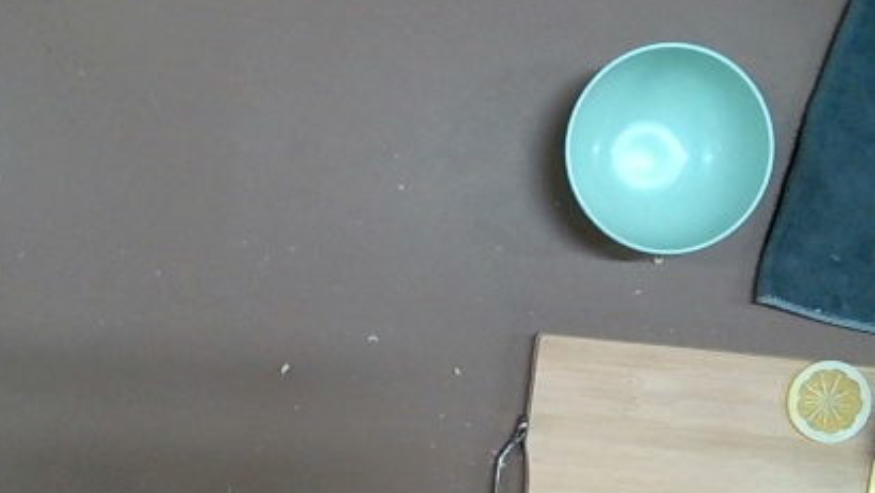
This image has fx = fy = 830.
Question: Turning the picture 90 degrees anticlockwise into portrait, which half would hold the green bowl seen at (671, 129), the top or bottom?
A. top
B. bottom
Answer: A

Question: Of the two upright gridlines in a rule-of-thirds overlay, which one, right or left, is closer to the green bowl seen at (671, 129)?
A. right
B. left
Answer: A

